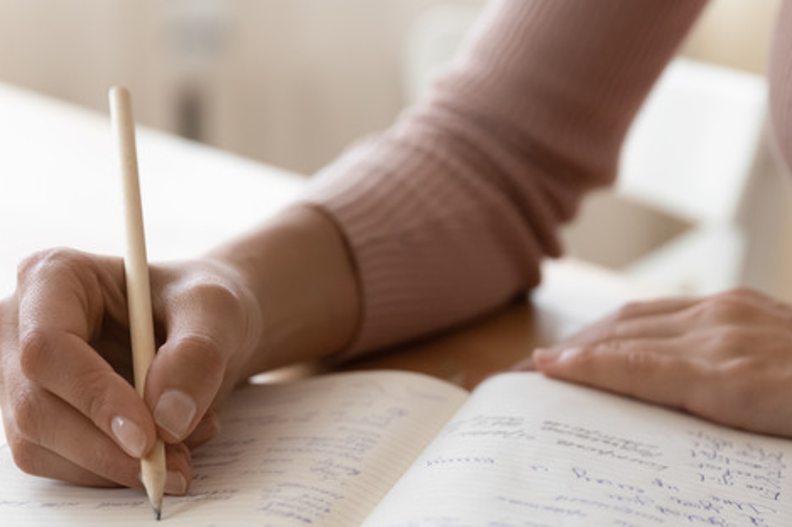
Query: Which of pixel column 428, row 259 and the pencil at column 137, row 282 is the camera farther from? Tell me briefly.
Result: The more distant is pixel column 428, row 259.
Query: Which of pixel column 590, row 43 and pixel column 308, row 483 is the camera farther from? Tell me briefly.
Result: The more distant is pixel column 590, row 43.
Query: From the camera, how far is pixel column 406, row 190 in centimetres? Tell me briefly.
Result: The camera is 90.0 cm from pixel column 406, row 190.
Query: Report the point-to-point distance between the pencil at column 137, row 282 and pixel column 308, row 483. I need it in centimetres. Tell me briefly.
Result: The distance is about 10.4 cm.
